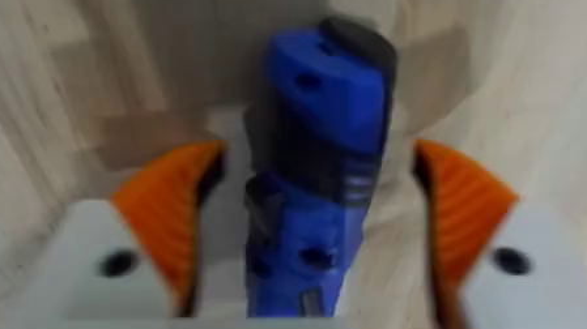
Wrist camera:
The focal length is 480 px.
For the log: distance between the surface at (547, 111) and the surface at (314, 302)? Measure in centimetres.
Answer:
14.2 cm
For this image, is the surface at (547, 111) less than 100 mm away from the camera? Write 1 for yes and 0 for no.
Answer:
0
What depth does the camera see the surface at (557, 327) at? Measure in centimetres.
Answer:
10.1 cm
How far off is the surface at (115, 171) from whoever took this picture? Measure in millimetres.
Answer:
192 mm
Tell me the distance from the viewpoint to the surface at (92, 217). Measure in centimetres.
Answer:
13.9 cm
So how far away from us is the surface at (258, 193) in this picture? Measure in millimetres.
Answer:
188 mm
